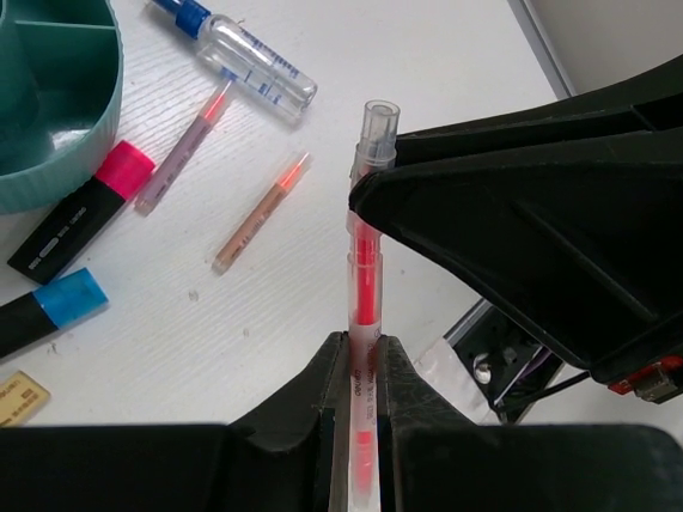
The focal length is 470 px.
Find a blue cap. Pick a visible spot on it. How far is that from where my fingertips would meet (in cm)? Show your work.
Where the fingertips would meet: pixel (367, 344), depth ≈ 14.9 cm
Blue cap: pixel (75, 296), depth ≈ 28.4 cm
Forward = object depth - fingertip depth = 28.4 - 14.9 = 13.5 cm
Right of the fingertips ≈ -18.4 cm
Down from the fingertips ≈ -1.5 cm
Distance = sqrt(forward^2 + right^2 + down^2) = sqrt(13.5^2 + (-18.4)^2 + (-1.5)^2) = 22.9 cm
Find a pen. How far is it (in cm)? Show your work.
Location: (288, 180)
Edge pixels: (215, 271), (308, 155)
Apparent span = sqrt((308 - 215)^2 + (271 - 155)^2) = 149 px
Actual span ≈ 12.2 cm
Distance = focal length * actual span / apparent span = 470 * 12.2 / 149 = 38.5 cm
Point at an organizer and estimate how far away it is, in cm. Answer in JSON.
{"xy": [60, 47], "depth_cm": 23.8}
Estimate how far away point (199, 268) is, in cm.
33.7
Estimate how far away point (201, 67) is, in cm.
34.9
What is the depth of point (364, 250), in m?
0.132
